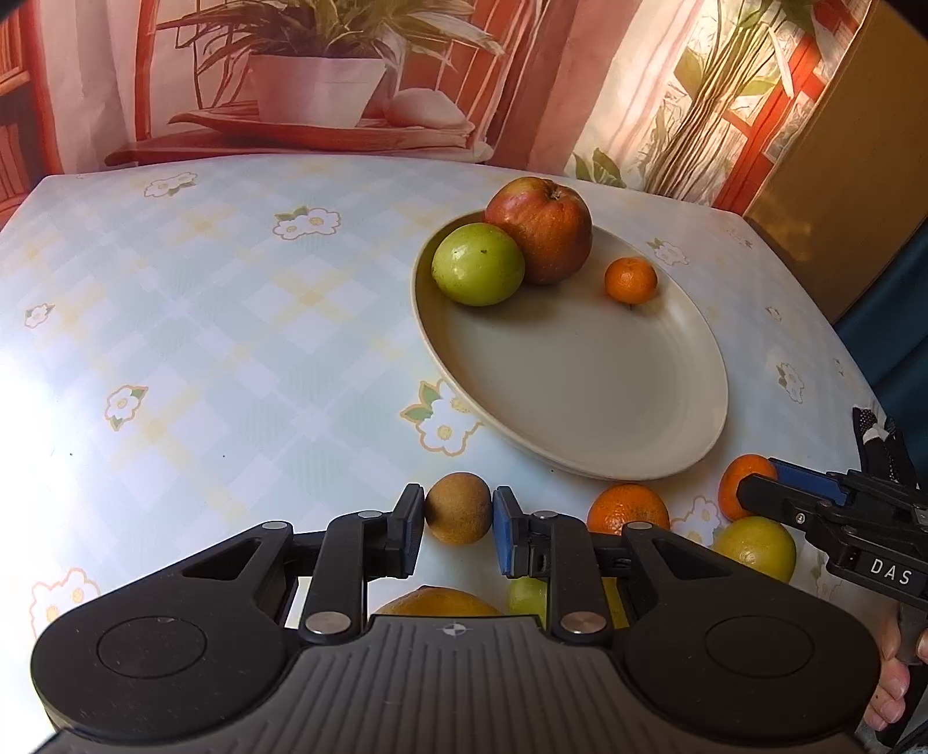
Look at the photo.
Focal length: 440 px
> Width across the green fruit at 477,263, please.
47 millimetres
> Depth check: which is nearer the camera, the beige oval plate at 580,370 or the round brown fruit at 459,517?
the round brown fruit
> how far away is the small mandarin at 631,281 from the camera in this shot
257 millimetres
> From this vantage point, how far off is the red apple at 540,228?
228 millimetres
